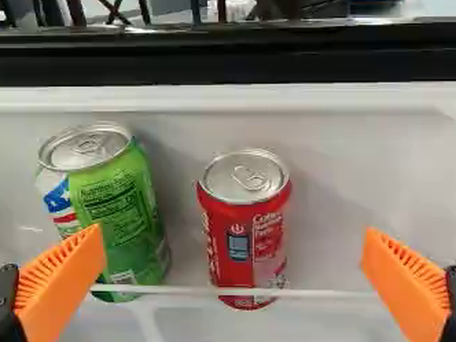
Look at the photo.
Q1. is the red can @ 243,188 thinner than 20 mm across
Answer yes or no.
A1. no

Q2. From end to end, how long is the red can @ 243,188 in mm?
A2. 86 mm

